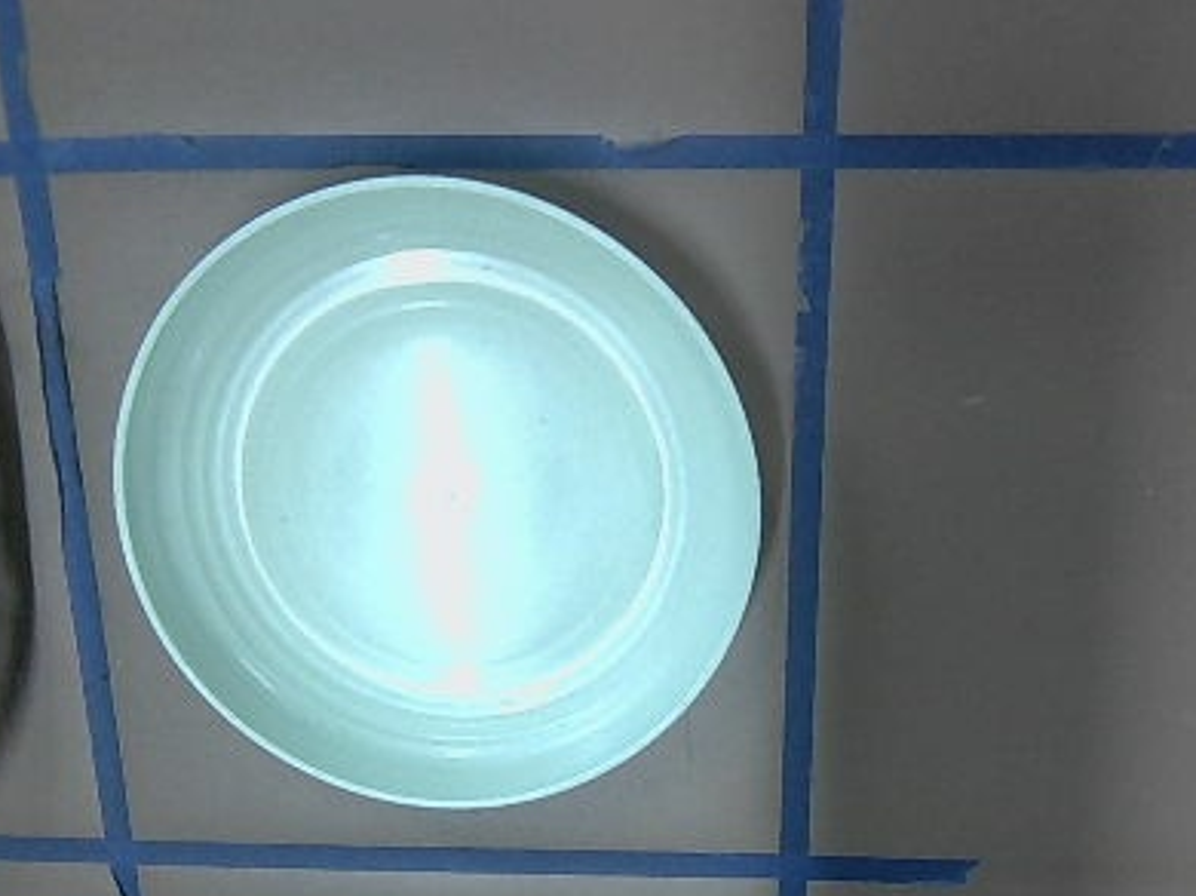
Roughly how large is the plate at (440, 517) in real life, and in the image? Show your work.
True span ≈ 19.6 cm
Edge pixels: (203, 259), (667, 723)
Span in pixels = √((667 - 203)² + (723 - 259)²) = 656 px
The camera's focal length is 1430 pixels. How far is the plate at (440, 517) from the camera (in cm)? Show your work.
Depth = focal length × true span / span in pixels = 1430 × 19.6 / 656 = 42.7 cm
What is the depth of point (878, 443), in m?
0.446
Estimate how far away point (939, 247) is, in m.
0.426
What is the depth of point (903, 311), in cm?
43.3
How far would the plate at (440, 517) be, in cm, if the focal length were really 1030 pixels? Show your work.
Depth = focal length × true span / span in pixels = 1030 × 19.6 / 656 = 30.8 cm
